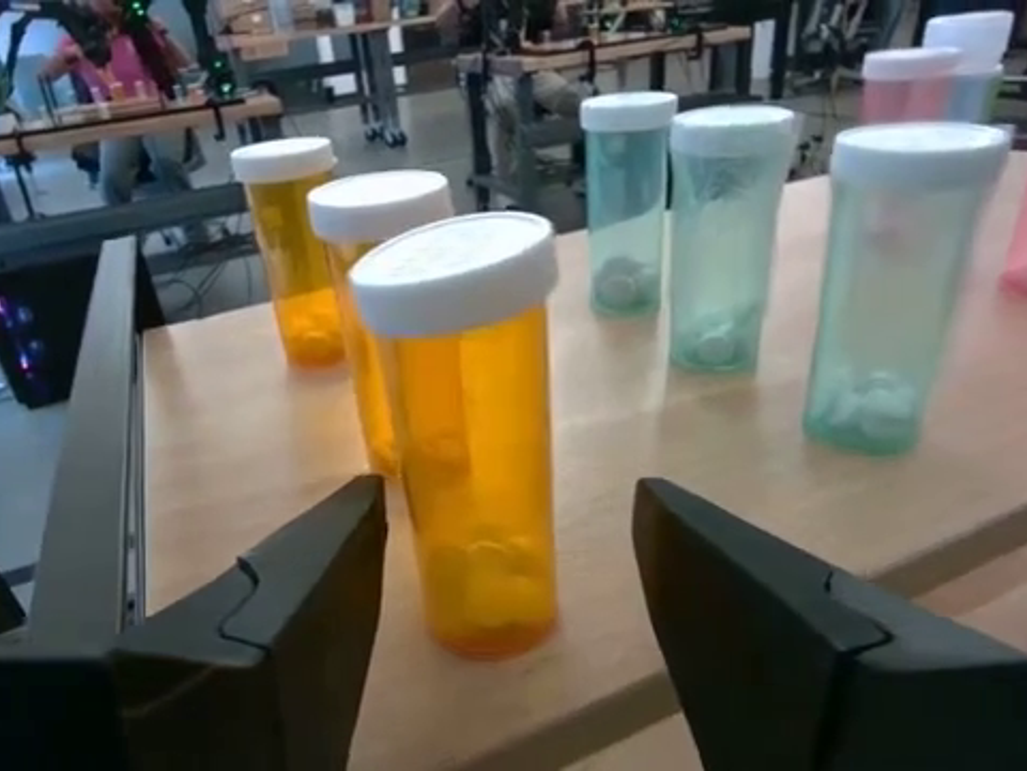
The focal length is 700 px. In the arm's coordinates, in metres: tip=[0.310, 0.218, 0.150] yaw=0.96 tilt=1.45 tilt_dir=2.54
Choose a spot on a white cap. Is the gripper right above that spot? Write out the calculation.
White cap: pixel (448, 279)
Where the gripper would land: (524, 512)
Error right in the image ≈ -0.008 m
Error up in the image ≈ -0.010 m (measured in the arm's xy plane; from this camera angle, the point appears above the landing spot)
Image right, in the arm's axes = (cos(yaw), sin(yaw)) = (cos(0.96), sin(0.96)) = (0.574, 0.819)
Image up, in the arm's axes = (-sin(yaw), cos(yaw)) = (-0.819, 0.574)
Move = error right × image right + error up × image up = -0.008 × (0.574, 0.819) + (-0.010) × (-0.819, 0.574) = (0.004, -0.012) m
Goal = tip + move = (0.310, 0.218) + (0.004, -0.012) = (0.314, 0.206) m
Length of the move = √(0.004² + (-0.012)²) = 0.013 m
Lined up (within 0.02 m)? 0.013 < 0.02, so yes
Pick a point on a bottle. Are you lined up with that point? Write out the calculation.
Bottle: pixel (914, 170)
Where the gripper would land: (524, 512)
Error right in the image ≈ 0.073 m
Error up in the image ≈ 0.034 m
Image right, in the arm's axes = (cos(yaw), sin(yaw)) = (cos(0.96), sin(0.96)) = (0.574, 0.819)
Image up, in the arm's axes = (-sin(yaw), cos(yaw)) = (-0.819, 0.574)
Move = error right × image right + error up × image up = 0.073 × (0.574, 0.819) + 0.034 × (-0.819, 0.574) = (0.014, 0.079) m
Goal = tip + move = (0.310, 0.218) + (0.014, 0.079) = (0.324, 0.297) m
Length of the move = √(0.014² + 0.079²) = 0.080 m
Lined up (within 0.02 m)? 0.080 ≥ 0.02, so no
